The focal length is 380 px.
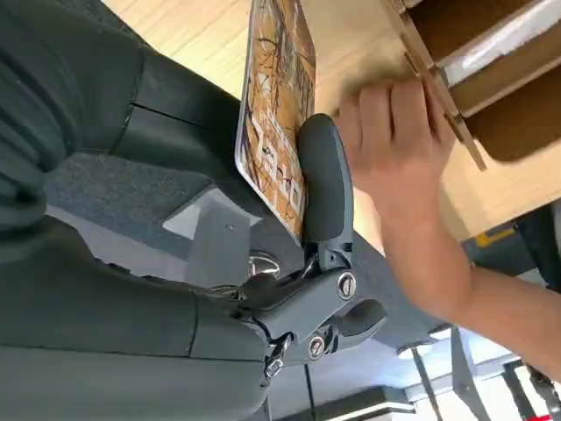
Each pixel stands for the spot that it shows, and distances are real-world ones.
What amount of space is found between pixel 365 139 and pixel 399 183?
4.7 centimetres

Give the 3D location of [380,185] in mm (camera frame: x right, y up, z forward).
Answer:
(82, 20, 304)

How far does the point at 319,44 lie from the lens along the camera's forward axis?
26.4 cm

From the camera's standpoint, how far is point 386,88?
276mm

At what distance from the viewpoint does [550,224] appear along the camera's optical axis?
0.684 m

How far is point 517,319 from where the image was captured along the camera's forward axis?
0.443 metres

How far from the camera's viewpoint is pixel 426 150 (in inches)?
10.66

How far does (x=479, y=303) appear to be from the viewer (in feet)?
1.469

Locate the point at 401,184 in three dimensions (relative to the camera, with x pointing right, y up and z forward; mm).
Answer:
(97, 21, 299)

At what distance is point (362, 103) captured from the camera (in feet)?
0.918

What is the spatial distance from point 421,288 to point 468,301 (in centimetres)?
7.4

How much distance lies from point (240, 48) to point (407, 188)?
0.166 m

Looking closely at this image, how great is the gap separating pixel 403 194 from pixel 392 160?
4.7 cm

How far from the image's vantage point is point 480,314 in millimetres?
450

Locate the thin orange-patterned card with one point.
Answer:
(273, 113)
